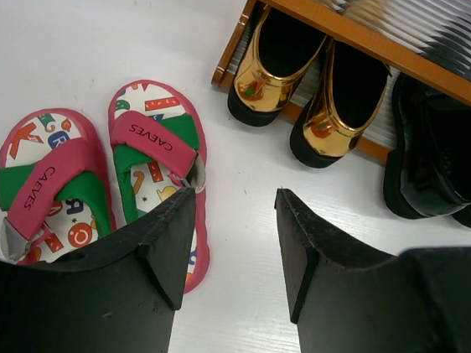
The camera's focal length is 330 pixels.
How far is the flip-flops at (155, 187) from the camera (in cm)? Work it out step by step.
True span ≈ 8.9 cm
Opposite edges: (120, 193), (205, 179)
Span in pixels = √((205 − 120)² + (193 − 179)²) = 86 px
Distance = focal length × true span ÷ span in pixels = 330 × 8.9 ÷ 86 = 34.2 cm
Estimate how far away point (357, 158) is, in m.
0.467
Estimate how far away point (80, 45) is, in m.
0.424
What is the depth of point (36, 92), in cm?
40.2
